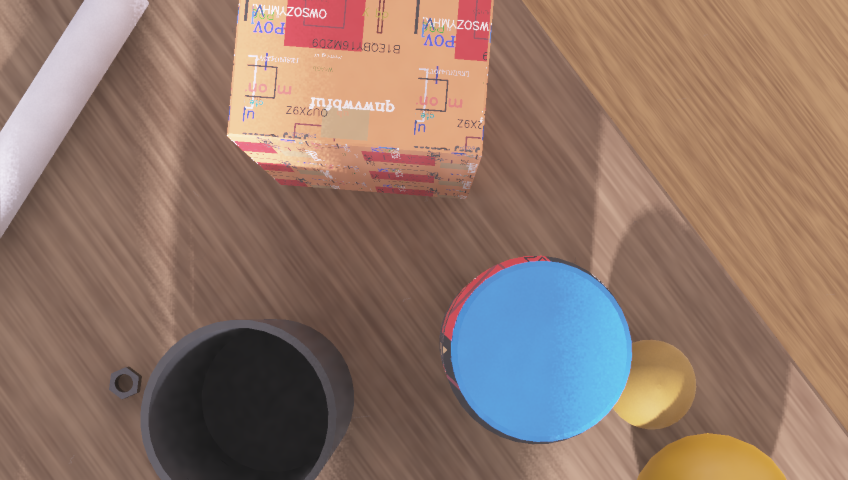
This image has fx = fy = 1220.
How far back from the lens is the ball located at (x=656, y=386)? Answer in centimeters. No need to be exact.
53
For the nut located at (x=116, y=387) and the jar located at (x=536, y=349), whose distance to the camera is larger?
nut
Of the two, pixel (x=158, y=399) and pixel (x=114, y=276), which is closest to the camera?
pixel (x=158, y=399)
